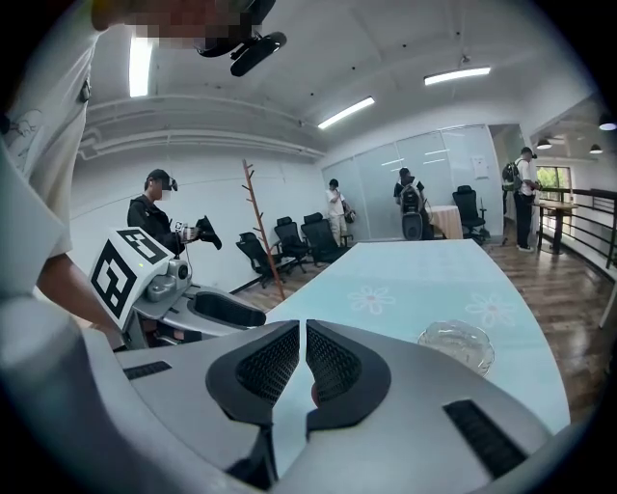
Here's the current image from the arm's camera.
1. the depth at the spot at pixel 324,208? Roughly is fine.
4.1 m
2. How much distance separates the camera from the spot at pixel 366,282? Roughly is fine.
0.6 m
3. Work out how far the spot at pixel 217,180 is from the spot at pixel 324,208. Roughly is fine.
2.8 m
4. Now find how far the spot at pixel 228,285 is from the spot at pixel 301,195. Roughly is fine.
2.7 m
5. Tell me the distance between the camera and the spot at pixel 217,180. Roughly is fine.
2.3 m
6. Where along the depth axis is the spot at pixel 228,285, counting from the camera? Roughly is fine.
2.4 m
